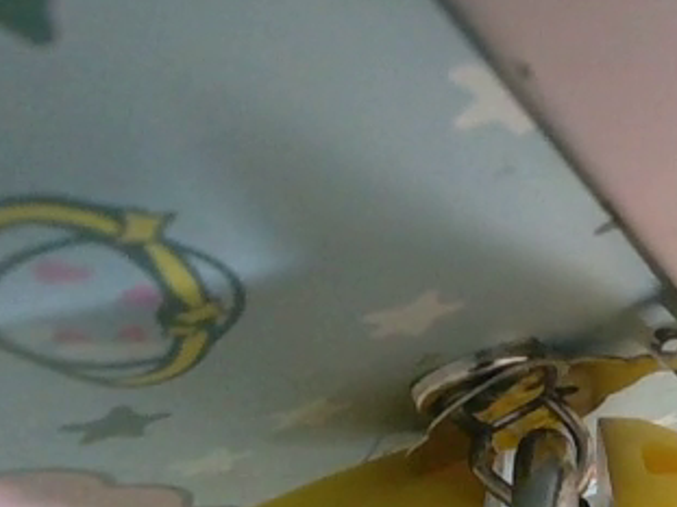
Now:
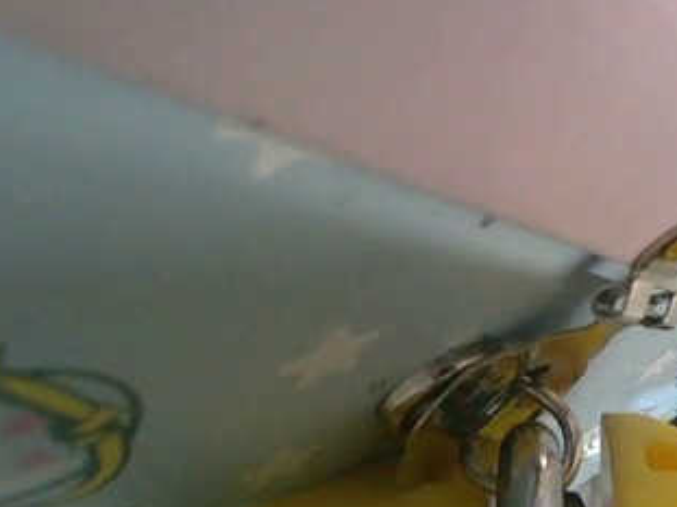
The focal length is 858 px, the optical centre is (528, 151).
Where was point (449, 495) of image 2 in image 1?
on the gripper
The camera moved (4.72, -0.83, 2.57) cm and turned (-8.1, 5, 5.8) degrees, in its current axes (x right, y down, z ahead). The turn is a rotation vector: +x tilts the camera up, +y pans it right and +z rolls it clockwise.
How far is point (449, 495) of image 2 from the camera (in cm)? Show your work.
Same point in image 1: it moves with the camera, so can't triangulate
Depth by eye ≈ 7.4 cm
